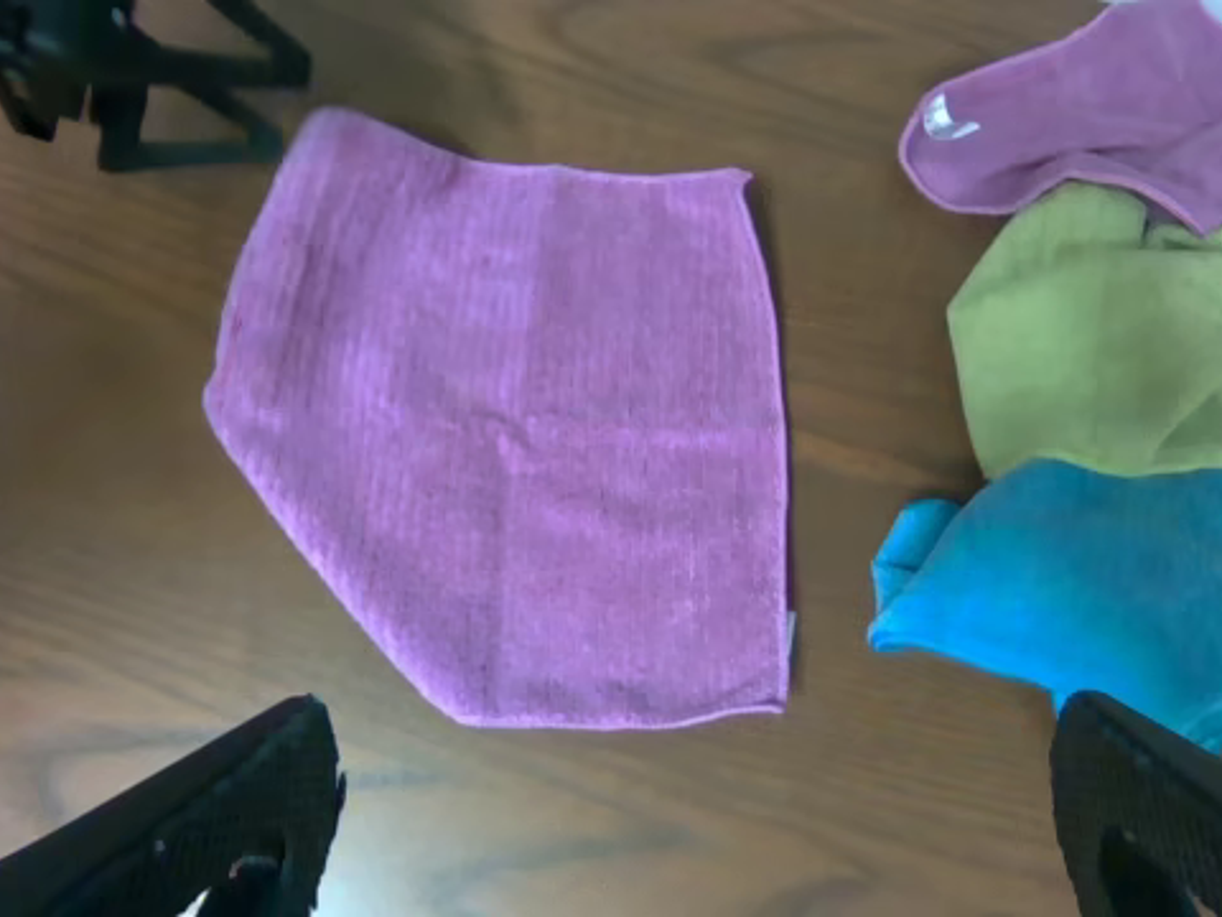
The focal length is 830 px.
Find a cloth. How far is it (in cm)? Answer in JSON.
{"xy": [495, 393], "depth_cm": 42.5}
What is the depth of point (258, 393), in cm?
40.3
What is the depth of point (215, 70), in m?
0.31
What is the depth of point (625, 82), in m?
0.49
